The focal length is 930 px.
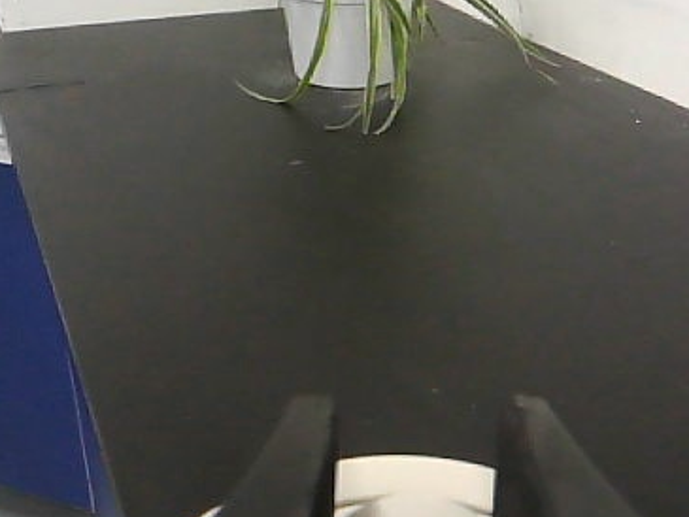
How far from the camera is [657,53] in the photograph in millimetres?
1108

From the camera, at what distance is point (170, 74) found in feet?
3.94

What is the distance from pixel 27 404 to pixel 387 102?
0.71 meters

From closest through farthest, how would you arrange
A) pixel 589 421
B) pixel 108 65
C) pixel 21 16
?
pixel 589 421 < pixel 108 65 < pixel 21 16

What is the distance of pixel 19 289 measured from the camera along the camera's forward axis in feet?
4.21

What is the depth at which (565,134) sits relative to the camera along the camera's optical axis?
1.00m

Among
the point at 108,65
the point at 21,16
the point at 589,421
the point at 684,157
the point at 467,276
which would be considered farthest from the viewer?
the point at 21,16

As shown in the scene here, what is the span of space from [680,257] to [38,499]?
1172 millimetres

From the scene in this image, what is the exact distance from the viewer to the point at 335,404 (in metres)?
0.58

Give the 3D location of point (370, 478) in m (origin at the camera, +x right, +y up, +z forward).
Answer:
(0.004, -0.034, 0.143)

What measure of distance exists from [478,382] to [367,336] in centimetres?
9.1

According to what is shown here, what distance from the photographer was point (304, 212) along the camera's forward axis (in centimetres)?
83.5

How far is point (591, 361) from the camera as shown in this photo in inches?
24.47

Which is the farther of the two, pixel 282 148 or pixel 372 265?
pixel 282 148

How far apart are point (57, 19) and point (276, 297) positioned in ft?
2.79

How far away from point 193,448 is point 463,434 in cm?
15.9

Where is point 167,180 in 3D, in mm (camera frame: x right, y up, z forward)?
(-169, 75, 901)

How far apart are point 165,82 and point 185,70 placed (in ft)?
0.16

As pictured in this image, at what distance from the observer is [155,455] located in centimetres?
54.8

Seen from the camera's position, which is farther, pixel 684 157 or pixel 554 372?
pixel 684 157

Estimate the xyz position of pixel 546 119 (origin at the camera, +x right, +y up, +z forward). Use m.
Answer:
(0.232, 0.159, 1.046)

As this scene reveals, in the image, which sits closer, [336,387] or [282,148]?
[336,387]

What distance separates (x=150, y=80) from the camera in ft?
3.86
